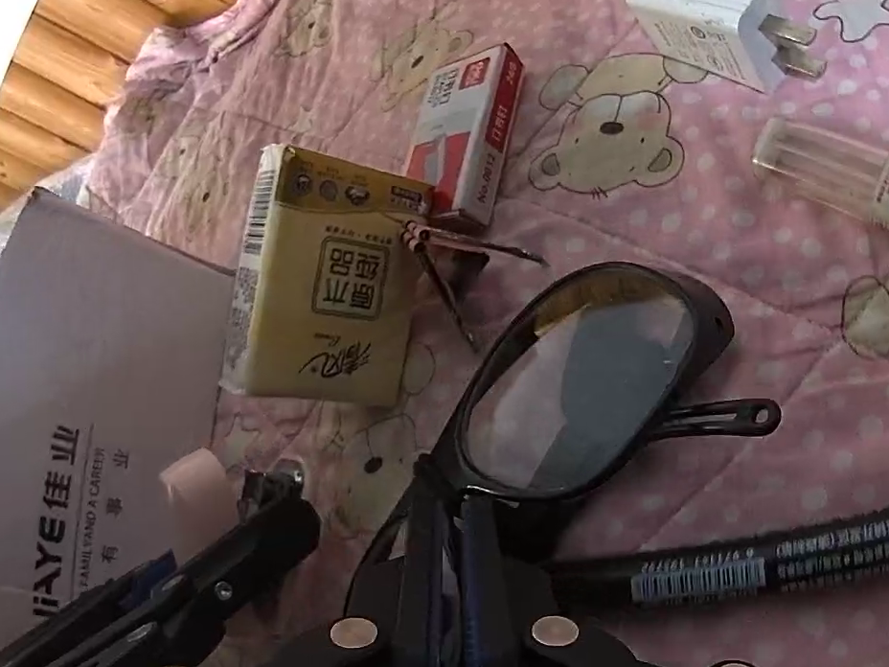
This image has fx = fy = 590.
Measured across, the tissue pack comes to 0.055 metres.
A string stretched from the white plug adapter at (718, 12) to the black marker at (860, 541) would measure 0.128 metres.
The estimated depth of the tissue pack from the camera is 0.168 metres.
In the depth comparison of the rose binder clip and the black marker, the closer one is the black marker.
